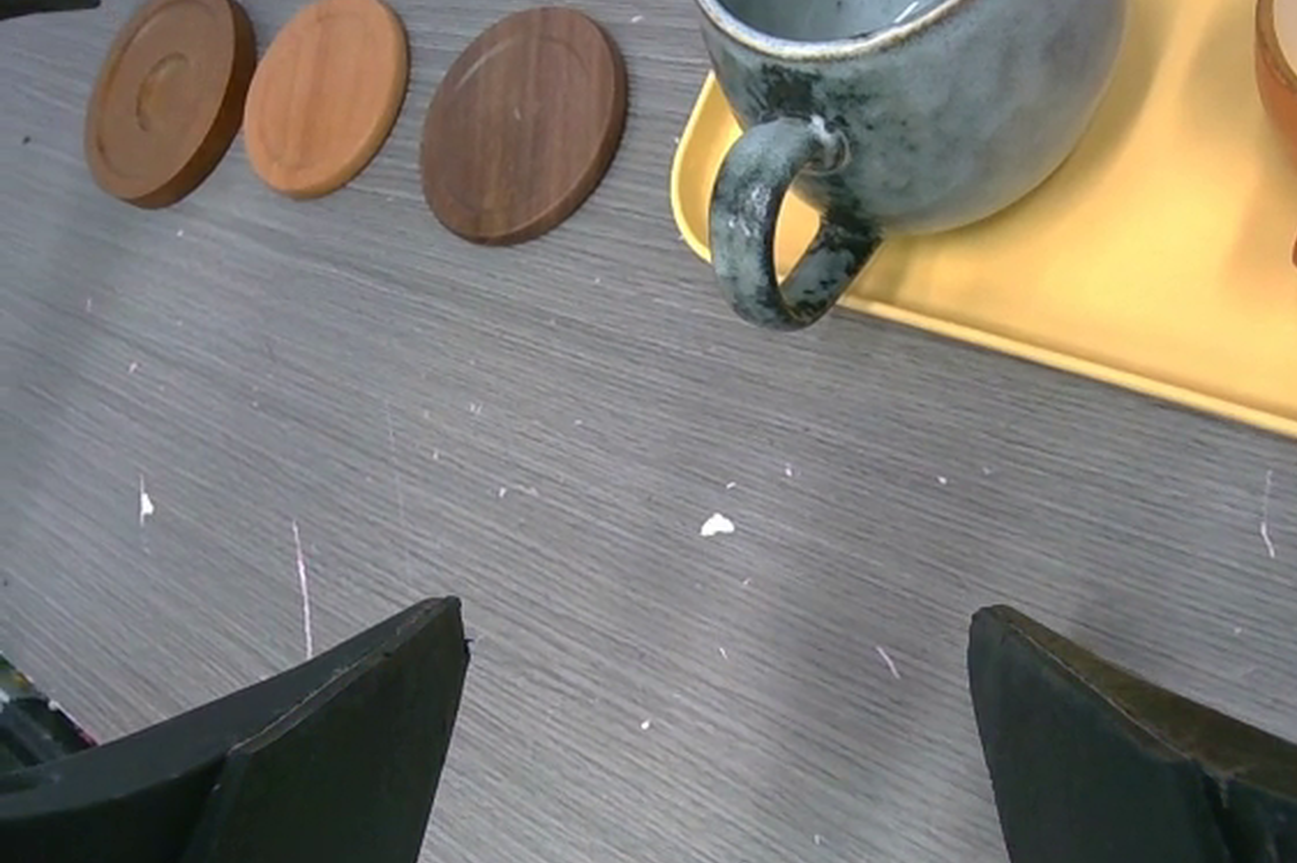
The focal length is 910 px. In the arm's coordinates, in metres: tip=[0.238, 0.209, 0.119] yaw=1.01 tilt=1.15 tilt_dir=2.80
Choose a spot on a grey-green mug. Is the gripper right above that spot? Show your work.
Grey-green mug: pixel (905, 86)
Spot straight below the gripper: (889, 661)
Offset right in the picture ≈ 0.030 m
Offset up in the picture ≈ 0.108 m
Picture right, in the arm's axes = (cos(yaw), sin(yaw)) = (cos(1.01), sin(1.01)) = (0.532, 0.847)
Picture up, in the arm's axes = (-sin(yaw), cos(yaw)) = (-0.847, 0.532)
Move = offset right × picture right + offset up × picture up = 0.030 × (0.532, 0.847) + 0.108 × (-0.847, 0.532) = (-0.076, 0.083) m
New position = tip + move = (0.238, 0.209) + (-0.076, 0.083) = (0.162, 0.292) m
Length of the move = √((-0.076)² + 0.083²) = 0.113 m
Lined up (within 0.02 m)? 0.113 ≥ 0.02, so no
